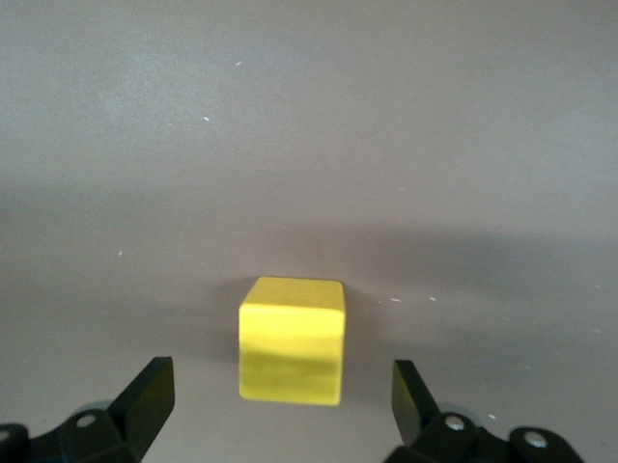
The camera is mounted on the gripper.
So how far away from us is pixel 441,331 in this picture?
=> ~8.8 inches.
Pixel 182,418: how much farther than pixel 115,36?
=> ~1.5 inches.
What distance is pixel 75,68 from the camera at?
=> ~8.1 inches.
